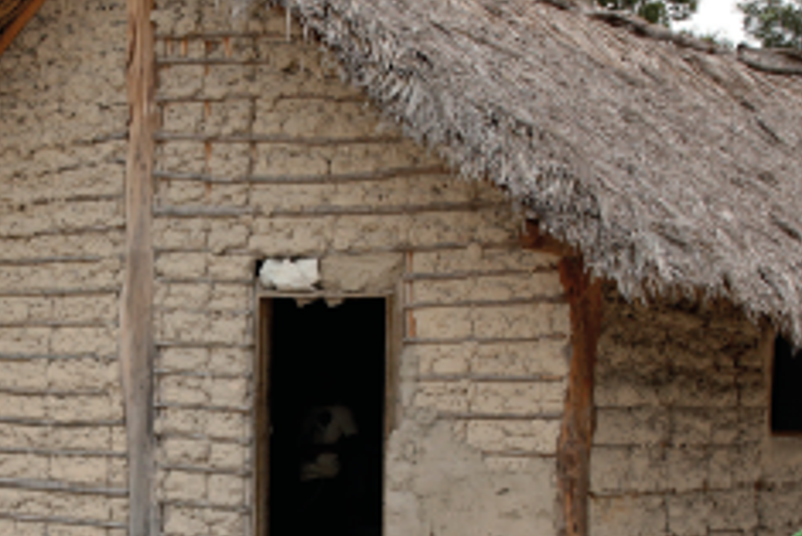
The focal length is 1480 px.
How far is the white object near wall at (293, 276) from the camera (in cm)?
712.5
